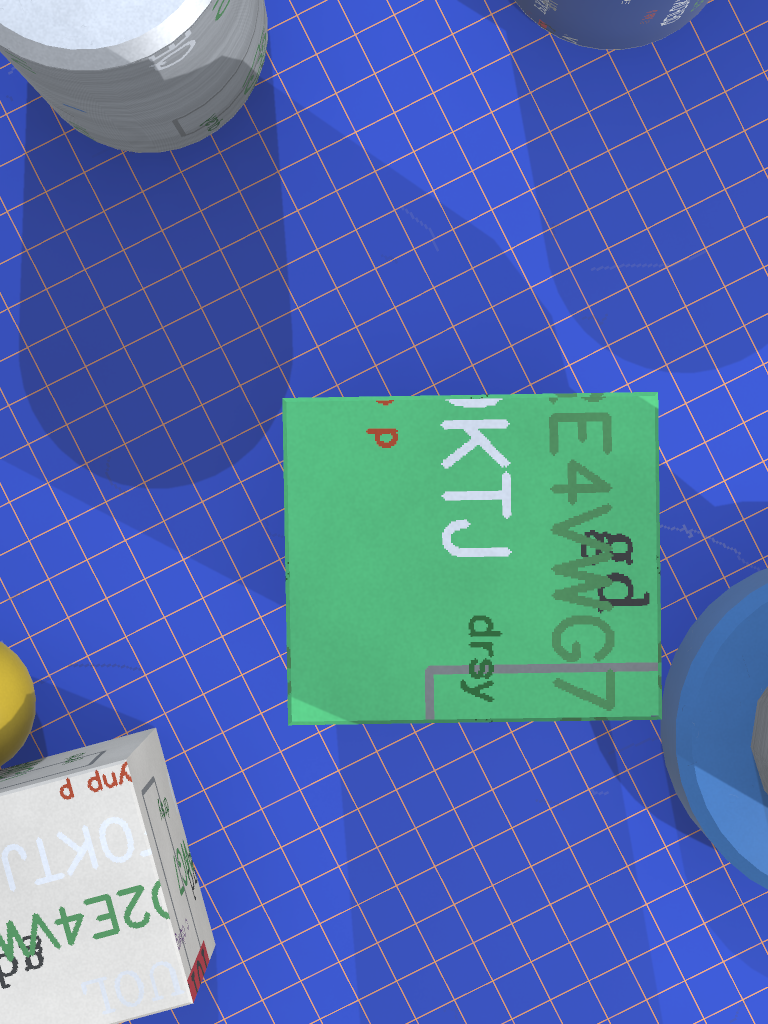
Of the box at 472,558 and the spot at pixel 589,929, the one in front from the camera's view is the box at 472,558.
Depth comparison of the spot at pixel 534,697 and the spot at pixel 169,151: the farther is the spot at pixel 169,151.
The actual distance between the spot at pixel 589,929 and the box at 472,558 is close to 0.24 metres.
Looking through the camera, the spot at pixel 410,727 is about 0.51 metres away.
The distance from the camera to the spot at pixel 593,128 is 0.50 metres.
Straight-line distance, the spot at pixel 210,89 to the spot at pixel 23,682: 0.18 metres.
Judging by eye, the spot at pixel 210,89 is 0.46 metres from the camera.
